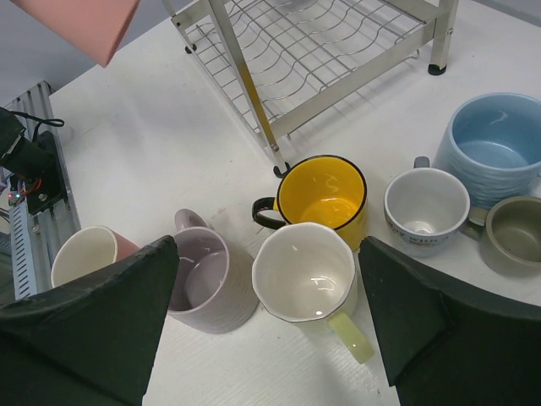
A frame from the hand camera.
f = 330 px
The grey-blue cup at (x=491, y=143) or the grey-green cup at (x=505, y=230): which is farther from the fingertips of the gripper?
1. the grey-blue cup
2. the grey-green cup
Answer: 1.
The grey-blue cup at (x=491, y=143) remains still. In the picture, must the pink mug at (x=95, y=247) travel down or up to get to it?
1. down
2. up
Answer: 2.
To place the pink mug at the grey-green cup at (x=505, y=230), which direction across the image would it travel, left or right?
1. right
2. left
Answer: 1.
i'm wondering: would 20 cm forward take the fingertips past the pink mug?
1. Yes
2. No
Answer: 1.
